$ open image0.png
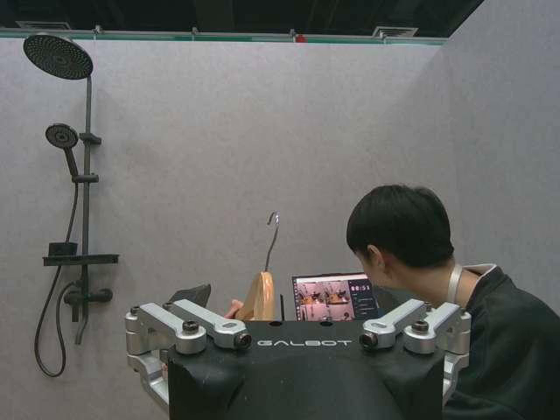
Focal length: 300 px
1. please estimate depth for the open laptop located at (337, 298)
~123 cm.
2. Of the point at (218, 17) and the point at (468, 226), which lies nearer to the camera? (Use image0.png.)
The point at (468, 226).
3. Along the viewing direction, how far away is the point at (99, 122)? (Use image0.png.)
~139 cm.
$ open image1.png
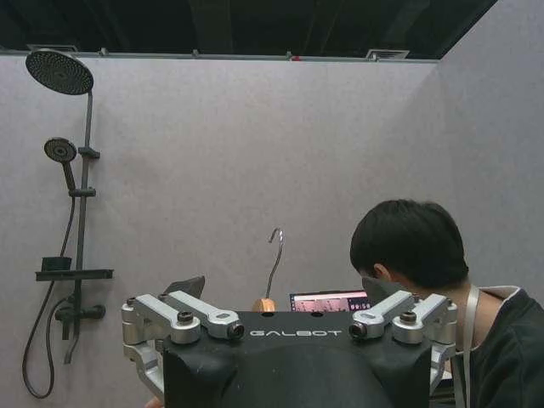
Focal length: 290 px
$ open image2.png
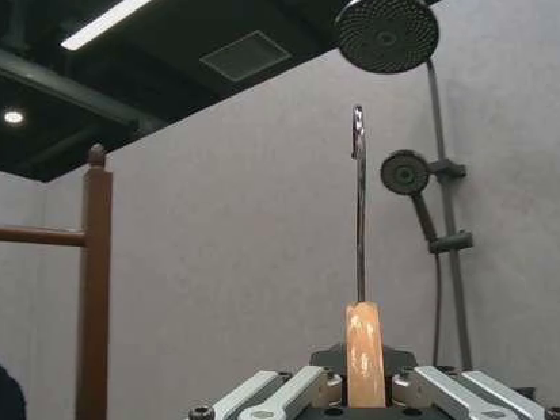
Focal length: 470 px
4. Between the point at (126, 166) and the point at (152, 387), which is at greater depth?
The point at (126, 166).
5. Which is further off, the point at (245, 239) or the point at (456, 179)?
The point at (245, 239).
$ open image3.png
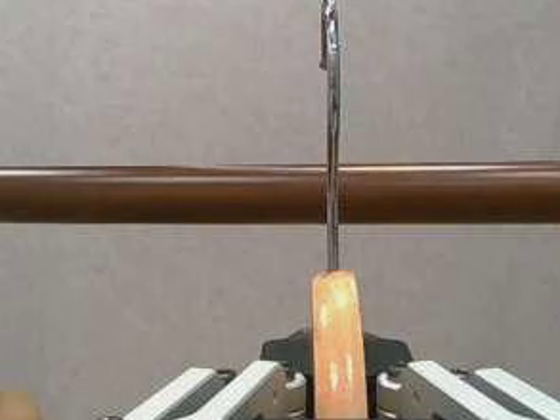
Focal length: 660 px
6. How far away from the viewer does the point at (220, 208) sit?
~28 cm.
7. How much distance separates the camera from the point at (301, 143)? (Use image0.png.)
~148 cm.
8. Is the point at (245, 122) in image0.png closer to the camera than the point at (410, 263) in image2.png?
No.
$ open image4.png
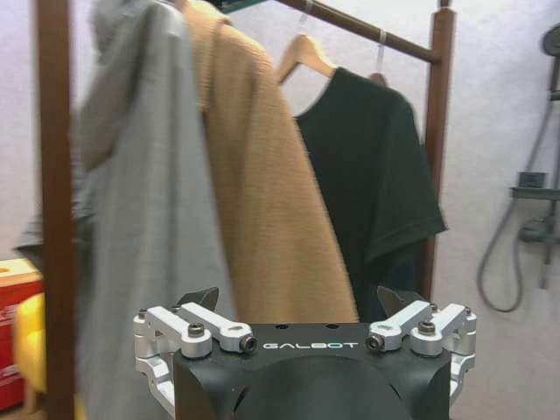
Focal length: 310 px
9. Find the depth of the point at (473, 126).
~124 cm.
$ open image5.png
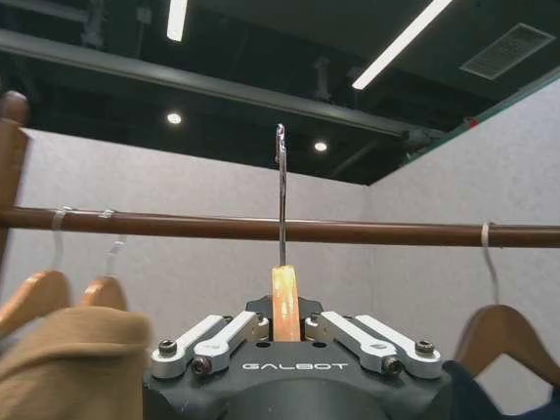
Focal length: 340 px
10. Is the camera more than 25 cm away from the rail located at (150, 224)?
Yes.
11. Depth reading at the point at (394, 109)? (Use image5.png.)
~441 cm.
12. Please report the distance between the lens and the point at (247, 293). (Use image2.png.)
~153 cm.
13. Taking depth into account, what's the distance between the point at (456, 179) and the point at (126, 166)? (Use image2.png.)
~150 cm.
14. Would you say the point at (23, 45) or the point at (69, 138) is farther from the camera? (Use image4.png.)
The point at (23, 45).
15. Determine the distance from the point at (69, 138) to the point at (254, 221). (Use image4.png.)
~29 cm.
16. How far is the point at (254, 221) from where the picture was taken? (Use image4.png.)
~34 cm.
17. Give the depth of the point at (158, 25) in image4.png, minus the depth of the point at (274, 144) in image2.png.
-128 cm.
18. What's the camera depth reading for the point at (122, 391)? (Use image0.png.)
~124 cm.
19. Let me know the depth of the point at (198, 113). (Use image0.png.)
~144 cm.
